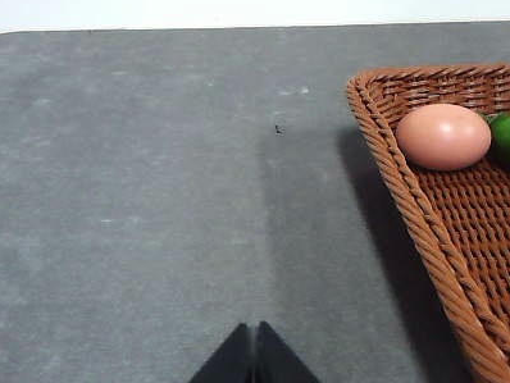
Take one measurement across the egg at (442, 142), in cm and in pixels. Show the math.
Real span ≈ 4.4 cm
Endpoints: (442, 104), (442, 169)
Span in the image = 169 − 104 = 65 px
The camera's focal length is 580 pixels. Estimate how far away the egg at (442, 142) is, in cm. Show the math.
Depth = focal length × real span ÷ span in the image = 580 × 4.4 ÷ 65 = 39.3 cm
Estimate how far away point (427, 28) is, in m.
0.703
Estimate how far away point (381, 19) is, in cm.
72.7
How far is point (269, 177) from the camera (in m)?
0.415
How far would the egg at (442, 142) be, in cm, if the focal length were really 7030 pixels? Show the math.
Depth = focal length × real span ÷ span in the image = 7030 × 4.4 ÷ 65 = 475.9 cm
